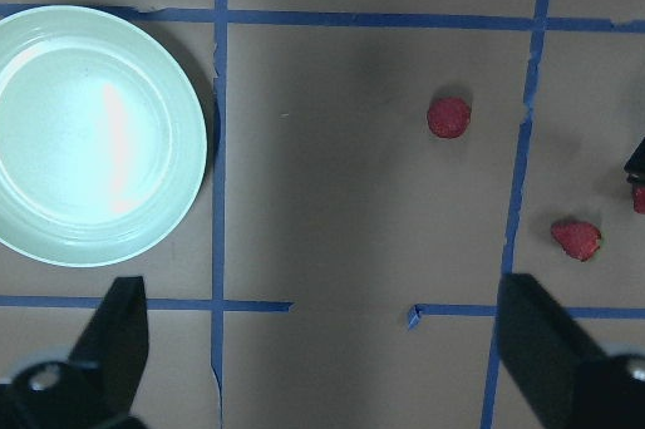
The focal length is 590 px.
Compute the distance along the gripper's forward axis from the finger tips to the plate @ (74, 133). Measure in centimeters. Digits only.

28.8

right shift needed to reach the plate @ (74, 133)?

No

